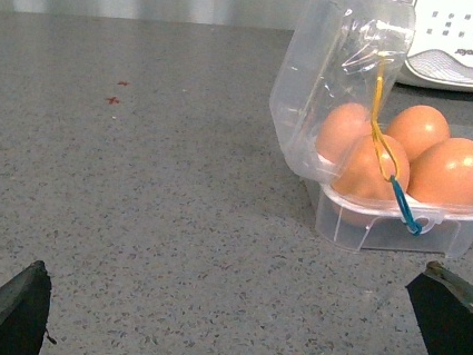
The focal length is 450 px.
Along the tool axis, the egg at column 452, row 173 sits beyond the tool tip by fourteen centimetres.
The lateral move that lines the hand up with the egg at column 452, row 173 is fourteen centimetres to the right.
